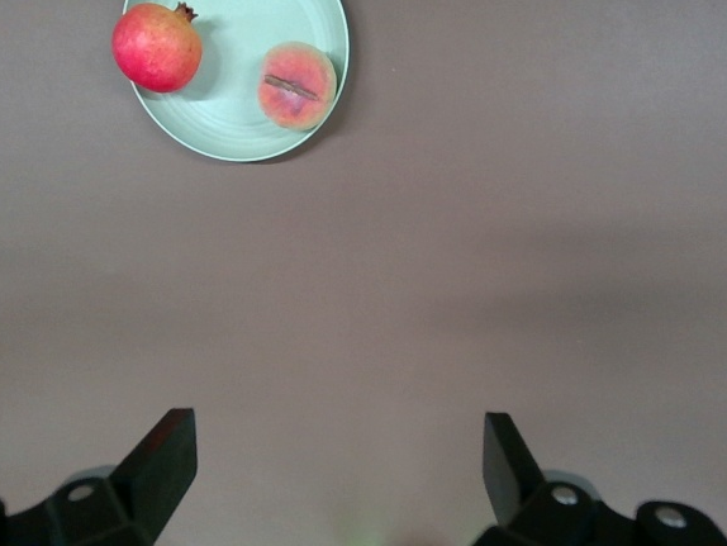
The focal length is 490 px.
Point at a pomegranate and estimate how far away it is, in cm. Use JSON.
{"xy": [155, 38], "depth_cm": 43.5}
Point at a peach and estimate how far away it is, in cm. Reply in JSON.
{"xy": [299, 77], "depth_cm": 45.4}
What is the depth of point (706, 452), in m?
0.618
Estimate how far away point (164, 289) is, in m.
0.572
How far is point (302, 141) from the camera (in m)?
0.513
